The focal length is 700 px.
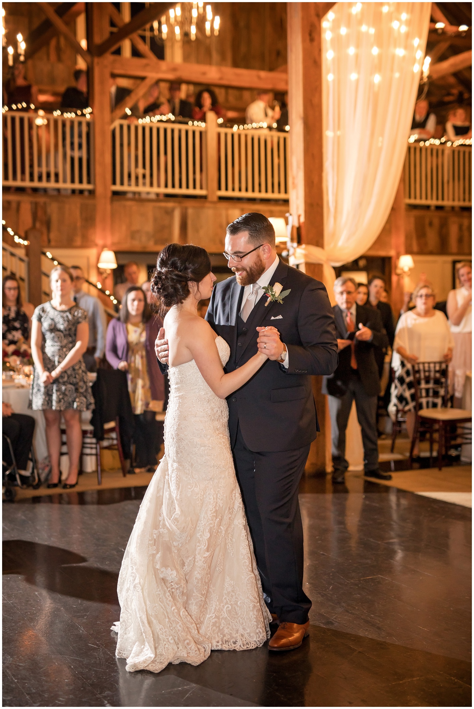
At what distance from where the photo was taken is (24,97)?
9.99 metres

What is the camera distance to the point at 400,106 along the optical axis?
591cm

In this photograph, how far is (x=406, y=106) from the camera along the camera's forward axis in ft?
19.5

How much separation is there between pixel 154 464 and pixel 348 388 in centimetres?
185

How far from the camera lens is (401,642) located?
2.81 meters

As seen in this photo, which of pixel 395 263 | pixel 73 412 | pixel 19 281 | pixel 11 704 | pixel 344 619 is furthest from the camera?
pixel 395 263

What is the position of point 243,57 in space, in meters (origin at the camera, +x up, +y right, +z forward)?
(5.57, 0.12, 13.13)

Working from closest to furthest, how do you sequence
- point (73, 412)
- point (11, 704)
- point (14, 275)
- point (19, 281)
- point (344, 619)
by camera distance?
point (11, 704), point (344, 619), point (73, 412), point (14, 275), point (19, 281)

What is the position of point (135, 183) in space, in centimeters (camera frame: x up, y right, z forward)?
(244, -145, 998)

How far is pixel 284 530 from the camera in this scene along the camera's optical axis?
2.77m

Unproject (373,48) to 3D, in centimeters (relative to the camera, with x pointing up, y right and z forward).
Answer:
(251, 112, 574)

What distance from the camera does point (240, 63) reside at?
43.1 feet

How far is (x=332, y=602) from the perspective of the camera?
3240 mm

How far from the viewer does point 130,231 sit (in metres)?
9.86

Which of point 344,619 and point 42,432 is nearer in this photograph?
point 344,619

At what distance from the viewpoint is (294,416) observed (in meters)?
2.77

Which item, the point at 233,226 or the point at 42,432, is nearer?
the point at 233,226

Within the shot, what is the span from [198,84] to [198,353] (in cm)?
946

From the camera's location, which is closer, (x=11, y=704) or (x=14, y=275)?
(x=11, y=704)

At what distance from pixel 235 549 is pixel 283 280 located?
110cm

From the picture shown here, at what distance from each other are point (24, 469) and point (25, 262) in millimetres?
3495

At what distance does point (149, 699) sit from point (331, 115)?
4855 millimetres

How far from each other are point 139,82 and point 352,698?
10.9m
